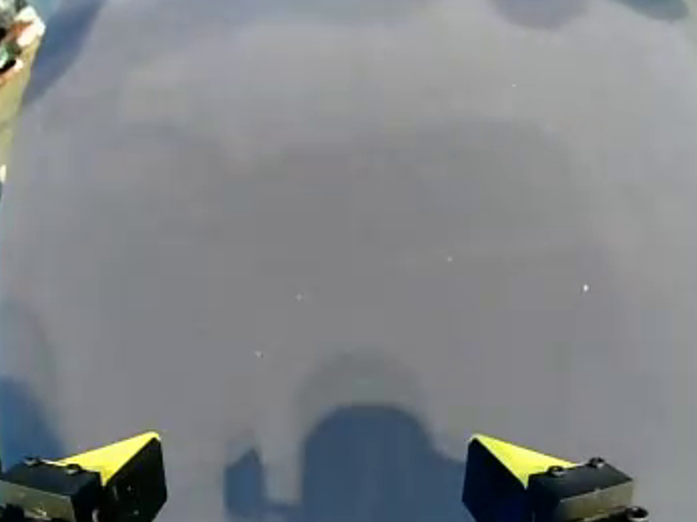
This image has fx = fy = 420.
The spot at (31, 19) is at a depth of 59.8 in.
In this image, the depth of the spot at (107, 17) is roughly 13.0 in.
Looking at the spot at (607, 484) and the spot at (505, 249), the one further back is the spot at (505, 249).
